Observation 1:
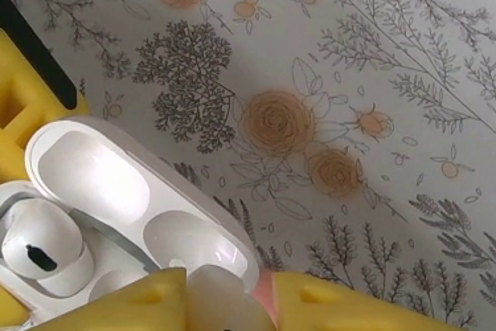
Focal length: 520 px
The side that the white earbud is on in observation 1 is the left.
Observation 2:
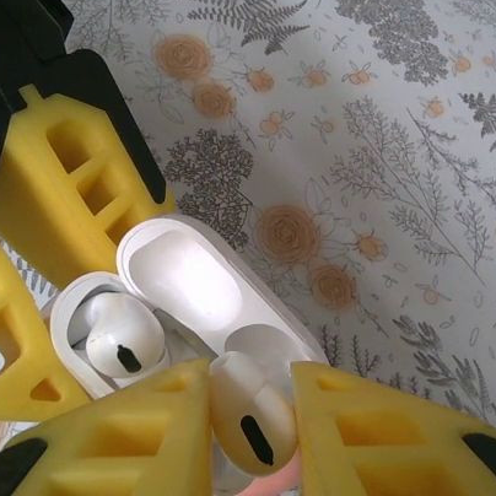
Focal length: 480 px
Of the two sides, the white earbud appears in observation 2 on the left.
